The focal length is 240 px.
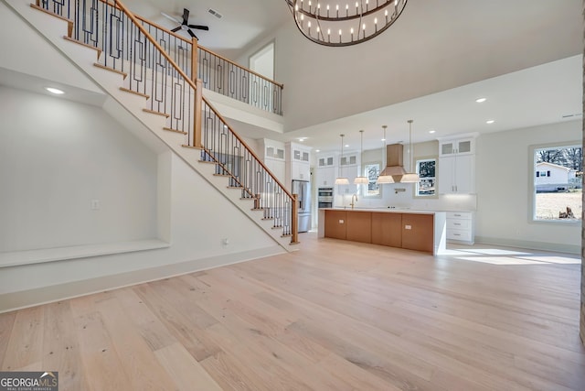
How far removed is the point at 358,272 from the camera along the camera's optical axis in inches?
143

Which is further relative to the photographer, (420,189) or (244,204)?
(420,189)

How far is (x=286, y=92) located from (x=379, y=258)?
15.2 feet

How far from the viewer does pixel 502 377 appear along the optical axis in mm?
1510

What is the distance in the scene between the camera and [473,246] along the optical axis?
19.1 feet

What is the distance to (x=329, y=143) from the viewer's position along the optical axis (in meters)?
7.41

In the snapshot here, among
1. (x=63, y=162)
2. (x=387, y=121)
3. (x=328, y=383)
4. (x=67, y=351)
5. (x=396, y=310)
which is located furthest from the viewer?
(x=387, y=121)

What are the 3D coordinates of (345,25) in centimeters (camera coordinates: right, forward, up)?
(118, 537, 383)

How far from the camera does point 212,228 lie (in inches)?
151

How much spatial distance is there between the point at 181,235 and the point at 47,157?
1961 mm

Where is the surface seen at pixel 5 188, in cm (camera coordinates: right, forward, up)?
(-344, 286, 9)

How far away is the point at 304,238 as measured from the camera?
22.0ft

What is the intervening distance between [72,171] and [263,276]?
3.03 meters

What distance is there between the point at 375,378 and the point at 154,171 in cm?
407

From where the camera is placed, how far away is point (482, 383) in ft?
4.81

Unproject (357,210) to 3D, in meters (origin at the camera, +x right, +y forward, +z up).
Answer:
(1.70, 6.22, -0.38)

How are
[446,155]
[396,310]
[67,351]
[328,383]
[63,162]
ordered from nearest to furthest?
[328,383], [67,351], [396,310], [63,162], [446,155]

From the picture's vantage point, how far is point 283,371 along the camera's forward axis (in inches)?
61.5

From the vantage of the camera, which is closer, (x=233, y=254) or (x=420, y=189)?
(x=233, y=254)

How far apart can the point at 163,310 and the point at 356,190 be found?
23.2 feet

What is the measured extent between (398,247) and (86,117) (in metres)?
6.18

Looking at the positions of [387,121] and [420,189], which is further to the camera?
[420,189]

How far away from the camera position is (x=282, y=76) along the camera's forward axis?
6371mm
